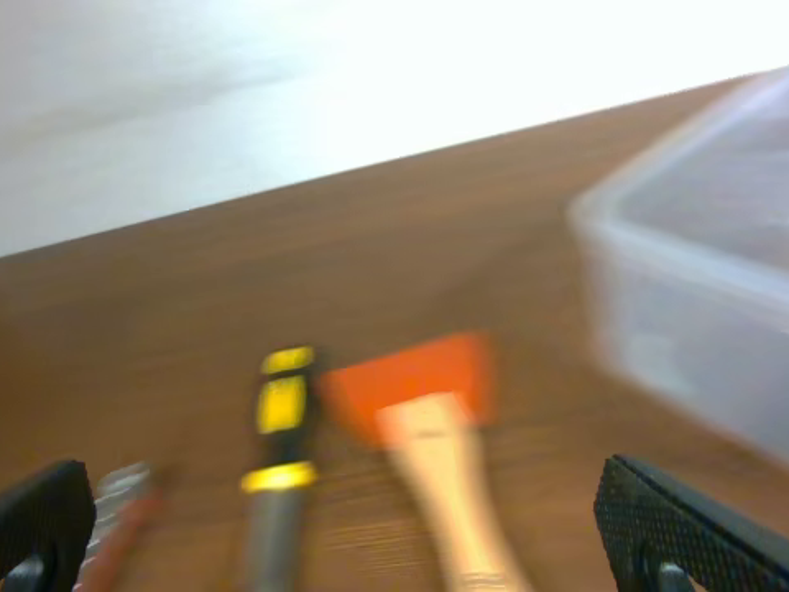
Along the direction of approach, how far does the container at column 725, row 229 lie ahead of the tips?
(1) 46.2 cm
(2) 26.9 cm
2
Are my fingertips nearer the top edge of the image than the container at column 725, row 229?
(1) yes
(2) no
2
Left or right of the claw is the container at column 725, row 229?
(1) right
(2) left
1
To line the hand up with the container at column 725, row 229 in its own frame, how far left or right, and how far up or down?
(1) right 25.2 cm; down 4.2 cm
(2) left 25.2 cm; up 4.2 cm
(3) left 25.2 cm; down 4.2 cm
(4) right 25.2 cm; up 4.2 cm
1
